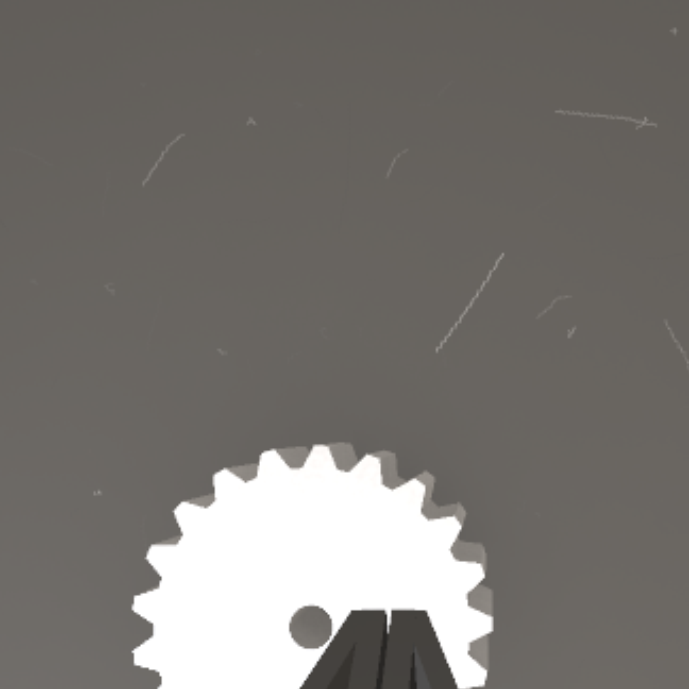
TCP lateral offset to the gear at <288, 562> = 1.6 cm to the left.
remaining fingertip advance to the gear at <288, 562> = 1.6 cm.
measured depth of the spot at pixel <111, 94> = 13.9 cm.
